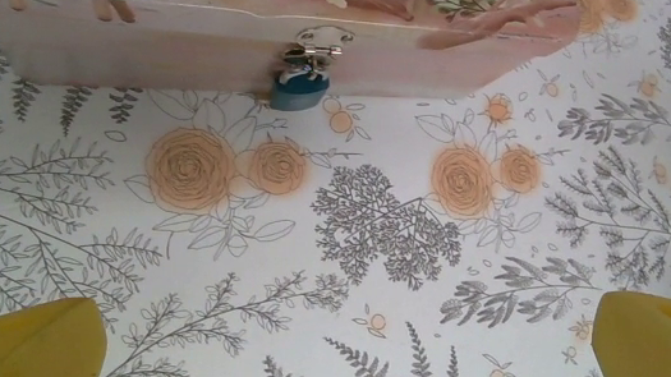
Of the two sideways gaps around the pink picture tin located at (184, 19), is the gap to the left border the smaller one?
Answer: yes
Would the pink picture tin located at (184, 19) be left of centre in a horizontally flipped copy of this image?
Answer: no
